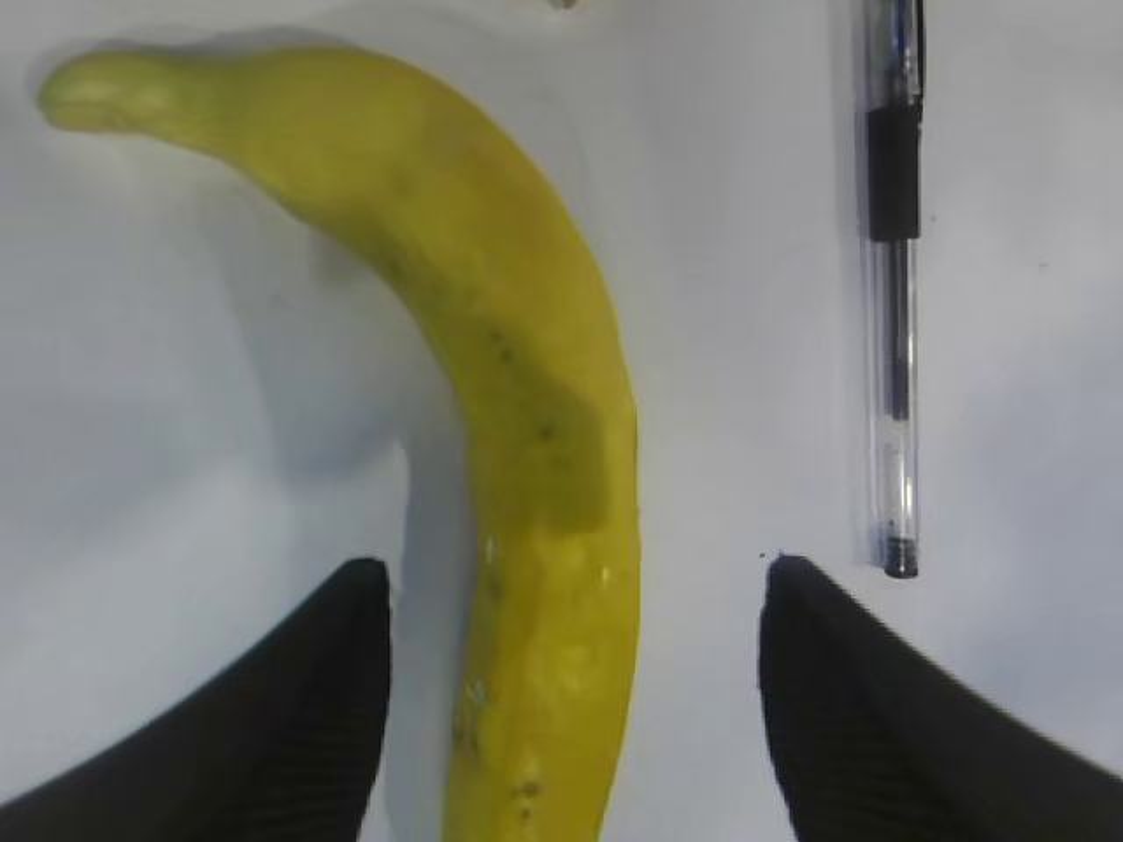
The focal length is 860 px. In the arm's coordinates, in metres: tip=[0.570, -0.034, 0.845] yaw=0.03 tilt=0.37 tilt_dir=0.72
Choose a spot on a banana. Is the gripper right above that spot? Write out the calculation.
Banana: at (525, 402)
Going straight down, the gripper lands at: (522, 547)
Offset right in the image ≈ 0.001 m
Offset up in the image ≈ 0.025 m
Image right, in the arm's axes = (cos(yaw), sin(yaw)) = (cos(0.03), sin(0.03)) = (1.000, 0.030)
Image up, in the arm's axes = (-sin(yaw), cos(yaw)) = (-0.030, 1.000)
Move = offset right × image right + offset up × image up = 0.001 × (1.000, 0.030) + 0.025 × (-0.030, 1.000) = (0.000, 0.025) m
New position = tip + move = (0.570, -0.034) + (0.000, 0.025) = (0.570, -0.009) m
Length of the move = √(0.000² + 0.025²) = 0.025 m
Lined up (within 0.02 m)? 0.025 ≥ 0.02, so no
